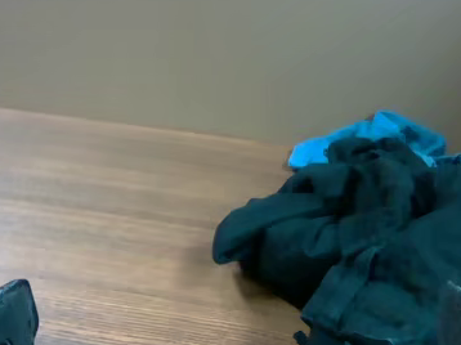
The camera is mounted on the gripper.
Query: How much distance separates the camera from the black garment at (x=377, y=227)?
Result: Around 27.3 cm.
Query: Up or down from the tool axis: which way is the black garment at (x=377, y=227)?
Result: Shift down.
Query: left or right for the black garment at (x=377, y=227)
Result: Should be right.
